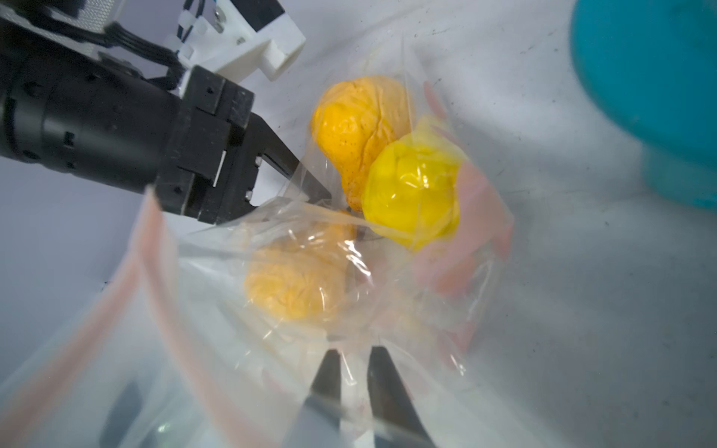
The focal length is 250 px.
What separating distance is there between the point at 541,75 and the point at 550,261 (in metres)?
0.103

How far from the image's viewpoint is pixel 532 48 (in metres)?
0.155

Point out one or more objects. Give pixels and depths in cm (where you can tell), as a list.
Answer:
- bright yellow fruit [413, 195]
- speckled orange-yellow pear [357, 127]: 14.4 cm

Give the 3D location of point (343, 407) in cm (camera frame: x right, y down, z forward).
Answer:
(-0.7, 10.9, 15.6)

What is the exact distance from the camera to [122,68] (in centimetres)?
12.5

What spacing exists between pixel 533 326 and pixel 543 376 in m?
0.021

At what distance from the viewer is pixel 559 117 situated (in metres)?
0.140

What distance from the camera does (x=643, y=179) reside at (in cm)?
11.7

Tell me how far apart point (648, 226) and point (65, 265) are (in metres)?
0.670

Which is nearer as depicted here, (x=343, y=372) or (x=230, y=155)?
(x=230, y=155)

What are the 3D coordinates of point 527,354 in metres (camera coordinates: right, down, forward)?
(0.087, 0.064, 0.126)

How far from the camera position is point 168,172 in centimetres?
11.2

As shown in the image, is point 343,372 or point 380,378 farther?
point 343,372

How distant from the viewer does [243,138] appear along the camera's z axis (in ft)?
0.455

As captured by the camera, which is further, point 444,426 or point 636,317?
point 444,426

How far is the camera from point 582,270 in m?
0.121

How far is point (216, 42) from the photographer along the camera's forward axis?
0.494 feet

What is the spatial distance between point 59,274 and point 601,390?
2.140 feet
